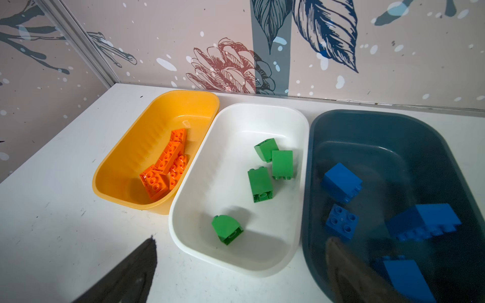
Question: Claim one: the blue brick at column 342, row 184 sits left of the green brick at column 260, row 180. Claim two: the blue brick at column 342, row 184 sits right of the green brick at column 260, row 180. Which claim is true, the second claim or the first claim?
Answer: The second claim.

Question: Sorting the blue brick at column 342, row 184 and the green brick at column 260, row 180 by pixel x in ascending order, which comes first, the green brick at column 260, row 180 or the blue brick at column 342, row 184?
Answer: The green brick.

